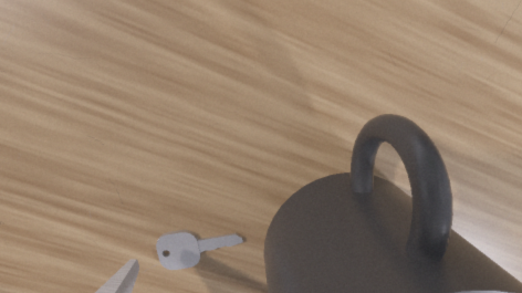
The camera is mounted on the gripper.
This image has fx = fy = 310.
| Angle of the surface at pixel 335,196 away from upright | 0° |
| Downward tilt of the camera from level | 75° |
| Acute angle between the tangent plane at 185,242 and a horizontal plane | 0° |
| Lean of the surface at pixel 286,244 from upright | 0° |
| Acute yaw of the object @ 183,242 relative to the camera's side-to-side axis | 8° |
